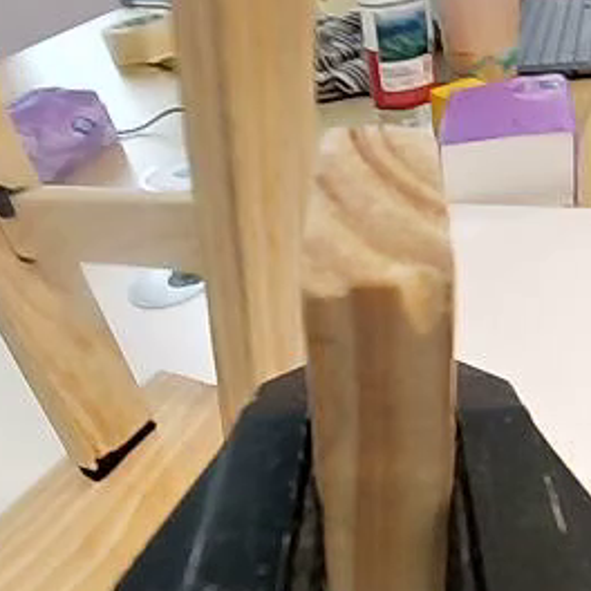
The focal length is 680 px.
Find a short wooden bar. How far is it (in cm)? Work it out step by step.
Pixel: (377, 466)
Edges: (321, 498), (448, 498)
Size in pixels = 448 - 321 = 127 px
Real size ≈ 1.3 cm
Depth = focal length * real size / size in pixels = 680 * 1.3 / 127 = 7.0 cm
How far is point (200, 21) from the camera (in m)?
0.15
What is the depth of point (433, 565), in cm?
7.2
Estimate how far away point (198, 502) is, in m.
0.07
